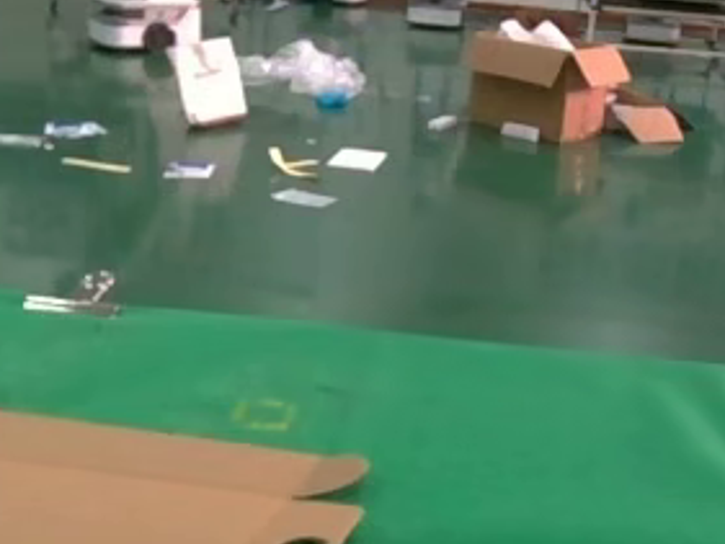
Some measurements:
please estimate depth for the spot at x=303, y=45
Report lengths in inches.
200.7
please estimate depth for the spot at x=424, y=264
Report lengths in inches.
118.5
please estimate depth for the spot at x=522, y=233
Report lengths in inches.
128.5
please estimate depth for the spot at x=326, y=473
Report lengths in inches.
24.1
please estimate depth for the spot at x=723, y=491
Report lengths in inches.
23.6
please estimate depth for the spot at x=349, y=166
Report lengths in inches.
150.1
